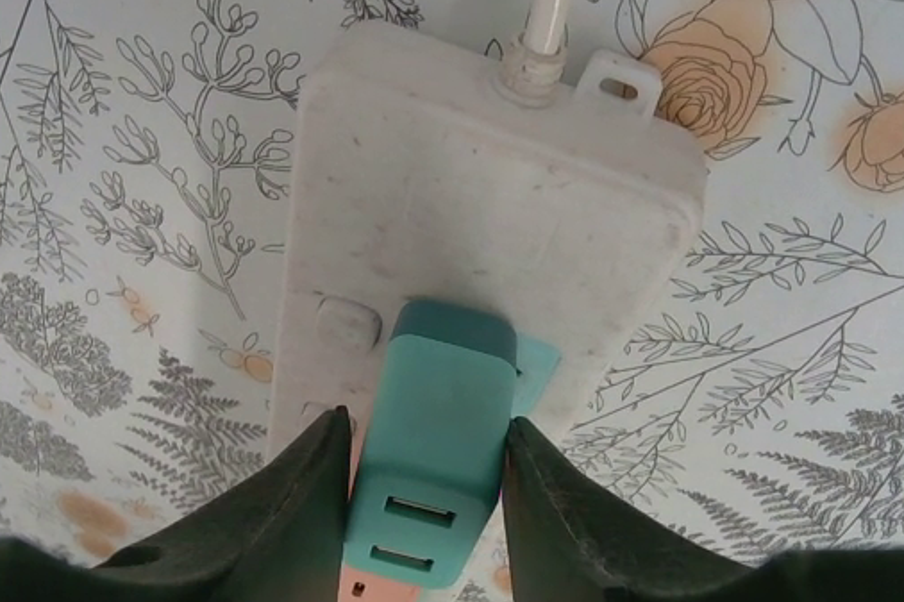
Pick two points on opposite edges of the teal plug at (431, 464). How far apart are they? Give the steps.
Actual span: about 5.8 cm
Opposite edges: (404, 581), (469, 310)
Span in the image = sqrt((469 - 404)^2 + (581 - 310)^2) = 279 px
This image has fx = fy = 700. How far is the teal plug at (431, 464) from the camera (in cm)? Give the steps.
Depth = focal length * actual span / span in the image = 700 * 5.8 / 279 = 14.6 cm
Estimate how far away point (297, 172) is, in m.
0.139
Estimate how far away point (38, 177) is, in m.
0.204
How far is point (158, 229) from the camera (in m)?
0.205
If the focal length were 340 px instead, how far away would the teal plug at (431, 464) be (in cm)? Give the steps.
Depth = focal length * actual span / span in the image = 340 * 5.8 / 279 = 7.1 cm
